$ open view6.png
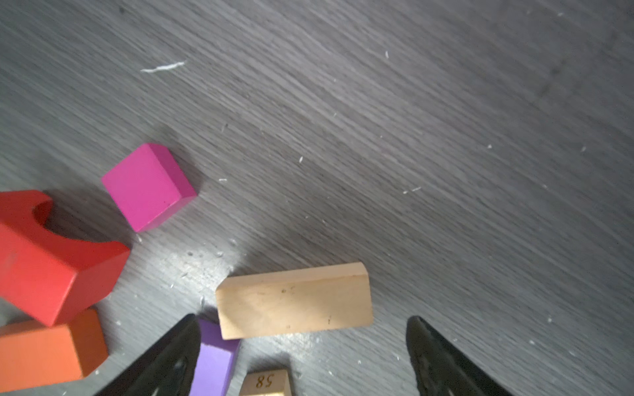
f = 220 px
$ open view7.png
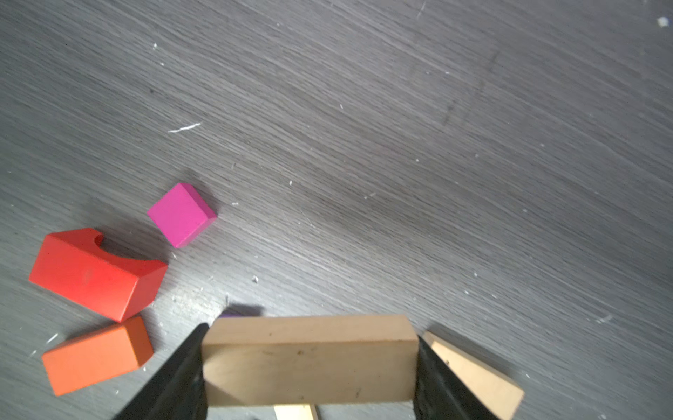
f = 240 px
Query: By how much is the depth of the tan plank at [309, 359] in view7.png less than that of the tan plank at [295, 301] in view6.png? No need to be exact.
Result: 34 millimetres
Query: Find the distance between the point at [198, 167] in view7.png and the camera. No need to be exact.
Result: 169 millimetres
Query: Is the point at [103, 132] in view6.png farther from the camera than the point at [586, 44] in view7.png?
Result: nope
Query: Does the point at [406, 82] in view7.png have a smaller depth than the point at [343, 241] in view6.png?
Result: nope
